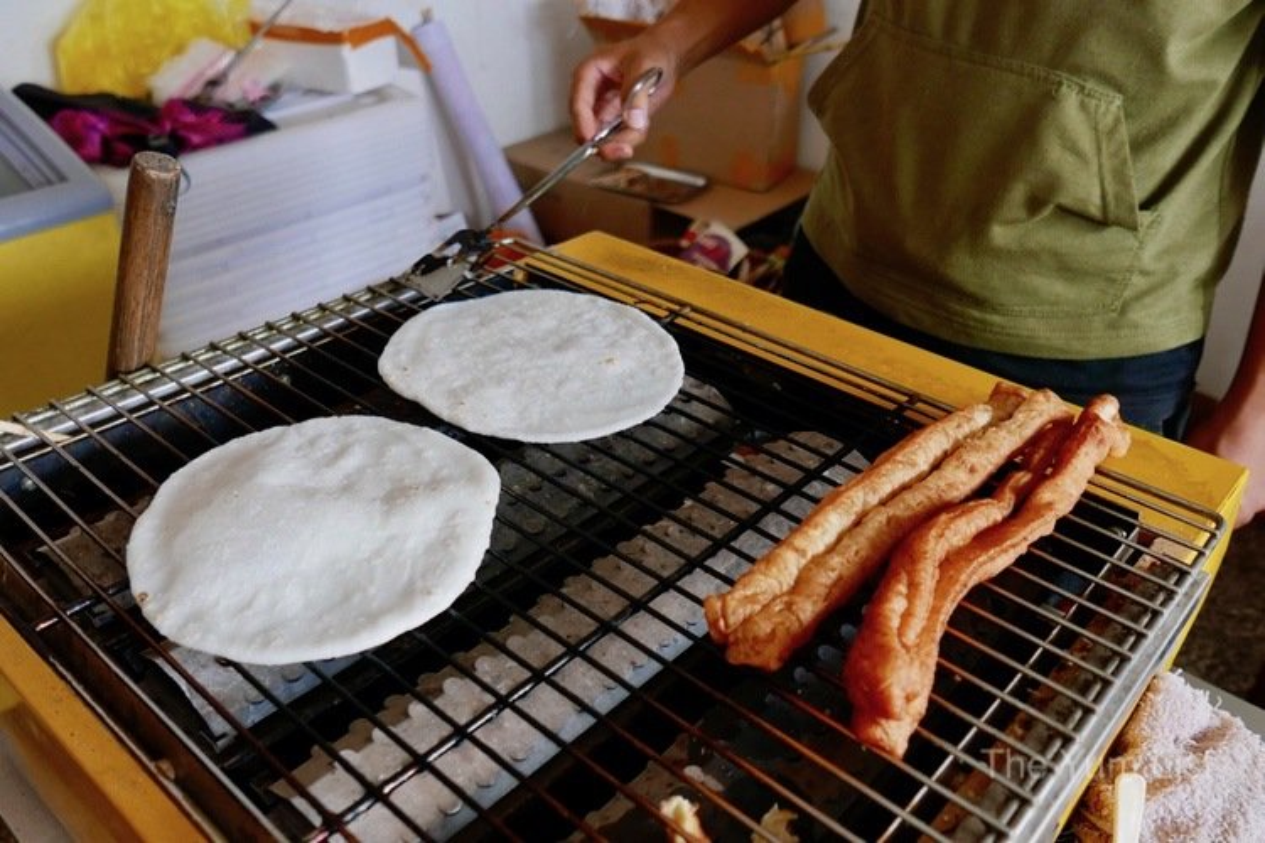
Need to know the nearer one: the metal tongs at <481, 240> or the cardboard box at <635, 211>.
The metal tongs.
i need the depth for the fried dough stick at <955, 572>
77.1 cm.
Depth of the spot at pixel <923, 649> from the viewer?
73.4 cm.
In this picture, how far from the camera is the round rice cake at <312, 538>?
82.1 cm.
